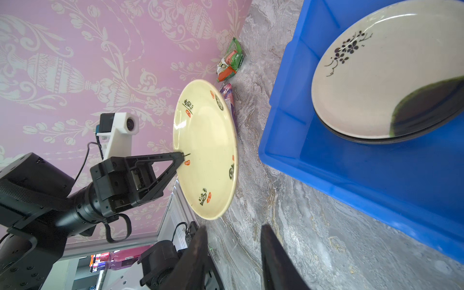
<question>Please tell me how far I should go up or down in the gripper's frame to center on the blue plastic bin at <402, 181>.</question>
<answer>Down: 3.7 cm</answer>
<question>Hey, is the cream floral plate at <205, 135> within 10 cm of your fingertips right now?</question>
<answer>No</answer>
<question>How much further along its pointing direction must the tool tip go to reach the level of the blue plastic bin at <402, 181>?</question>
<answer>Approximately 8.5 cm</answer>
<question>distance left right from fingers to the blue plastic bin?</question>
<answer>Right: 19.8 cm</answer>
